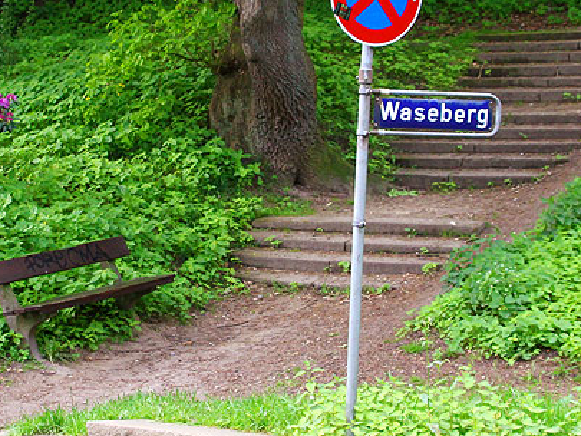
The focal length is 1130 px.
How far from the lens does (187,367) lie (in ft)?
31.0

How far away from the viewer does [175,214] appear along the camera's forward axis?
12.5 m

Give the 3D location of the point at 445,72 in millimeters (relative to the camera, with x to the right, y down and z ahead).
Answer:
(2291, -2164, 16916)

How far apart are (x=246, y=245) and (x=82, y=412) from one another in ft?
18.7

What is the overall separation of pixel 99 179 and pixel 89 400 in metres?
4.78

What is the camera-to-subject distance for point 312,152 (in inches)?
557

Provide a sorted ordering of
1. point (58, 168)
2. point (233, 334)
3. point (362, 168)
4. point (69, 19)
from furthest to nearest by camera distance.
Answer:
point (69, 19) > point (58, 168) > point (233, 334) > point (362, 168)

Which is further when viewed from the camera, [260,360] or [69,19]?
[69,19]

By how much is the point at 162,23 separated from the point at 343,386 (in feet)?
32.3

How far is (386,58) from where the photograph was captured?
56.9 ft

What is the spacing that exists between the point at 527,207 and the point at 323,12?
27.5ft

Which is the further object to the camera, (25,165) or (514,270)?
(25,165)

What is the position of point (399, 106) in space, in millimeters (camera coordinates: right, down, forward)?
(519, -532, 5437)

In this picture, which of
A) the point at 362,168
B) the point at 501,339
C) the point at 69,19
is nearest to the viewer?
the point at 362,168

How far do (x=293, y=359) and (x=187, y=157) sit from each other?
4808mm

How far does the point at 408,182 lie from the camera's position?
14.2m

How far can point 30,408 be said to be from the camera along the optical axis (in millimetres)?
8283

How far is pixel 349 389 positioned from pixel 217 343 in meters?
4.84

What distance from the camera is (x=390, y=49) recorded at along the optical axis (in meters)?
17.9

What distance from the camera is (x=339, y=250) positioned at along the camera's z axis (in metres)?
12.3

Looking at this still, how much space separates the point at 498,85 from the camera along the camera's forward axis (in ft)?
54.5

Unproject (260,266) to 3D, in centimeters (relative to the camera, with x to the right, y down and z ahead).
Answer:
(-33, 52, 1226)

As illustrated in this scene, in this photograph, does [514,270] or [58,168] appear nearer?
[514,270]
